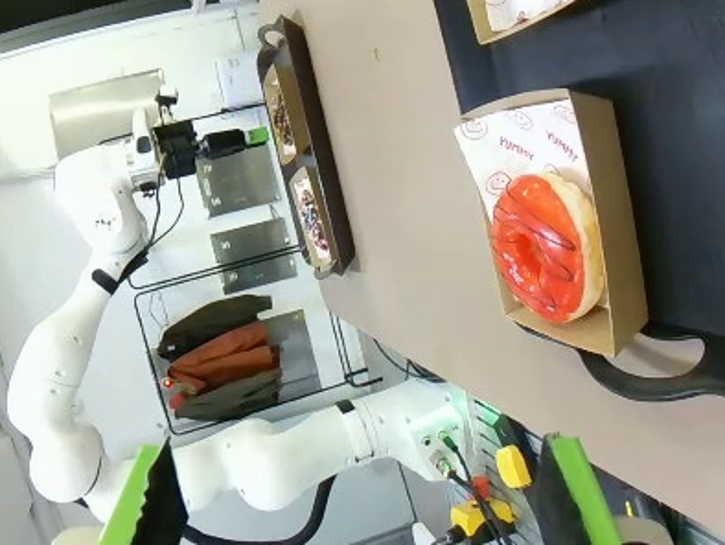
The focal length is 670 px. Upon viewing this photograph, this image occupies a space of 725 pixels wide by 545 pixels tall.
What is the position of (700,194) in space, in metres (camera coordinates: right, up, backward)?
(0.162, 0.037, -0.292)

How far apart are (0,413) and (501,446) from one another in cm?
380.4

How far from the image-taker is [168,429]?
4468 millimetres

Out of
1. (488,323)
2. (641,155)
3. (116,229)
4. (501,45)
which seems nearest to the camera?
(641,155)

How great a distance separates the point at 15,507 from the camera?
3.51 meters

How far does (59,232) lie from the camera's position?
4.18 meters

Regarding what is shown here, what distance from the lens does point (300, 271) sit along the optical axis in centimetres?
461.4

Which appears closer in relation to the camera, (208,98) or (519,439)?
(519,439)

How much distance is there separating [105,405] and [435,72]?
4.35 m

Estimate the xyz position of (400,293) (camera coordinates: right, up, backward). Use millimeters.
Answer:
(45, -25, -801)

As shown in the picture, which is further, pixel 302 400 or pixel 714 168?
pixel 302 400

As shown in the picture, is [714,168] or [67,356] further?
[67,356]

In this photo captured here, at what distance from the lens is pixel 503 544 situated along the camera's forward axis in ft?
3.24

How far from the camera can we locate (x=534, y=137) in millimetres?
380

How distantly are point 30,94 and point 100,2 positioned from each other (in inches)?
31.71

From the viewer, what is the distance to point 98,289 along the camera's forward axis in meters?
1.01

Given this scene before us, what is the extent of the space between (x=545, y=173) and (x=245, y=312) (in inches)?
165.30

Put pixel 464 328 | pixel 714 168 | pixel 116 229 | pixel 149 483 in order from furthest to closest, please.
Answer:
pixel 116 229, pixel 464 328, pixel 714 168, pixel 149 483

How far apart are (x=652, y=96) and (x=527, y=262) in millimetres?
136

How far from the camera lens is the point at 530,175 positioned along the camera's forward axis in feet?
1.27

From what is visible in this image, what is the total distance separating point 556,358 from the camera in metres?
0.48

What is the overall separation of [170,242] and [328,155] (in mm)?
3675

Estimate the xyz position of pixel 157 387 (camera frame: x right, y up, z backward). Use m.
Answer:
(-1.414, -0.797, -4.421)
